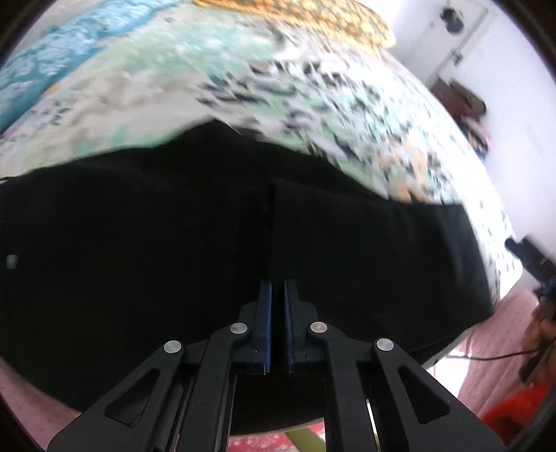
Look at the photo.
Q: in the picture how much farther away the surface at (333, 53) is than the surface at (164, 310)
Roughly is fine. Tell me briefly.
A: Roughly 382 millimetres farther from the camera.
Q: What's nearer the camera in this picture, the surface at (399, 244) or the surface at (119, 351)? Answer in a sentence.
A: It looks like the surface at (119, 351) is nearer.
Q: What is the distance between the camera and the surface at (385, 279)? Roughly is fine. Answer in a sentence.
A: It's 160 millimetres away.
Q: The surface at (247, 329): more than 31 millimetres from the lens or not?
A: yep
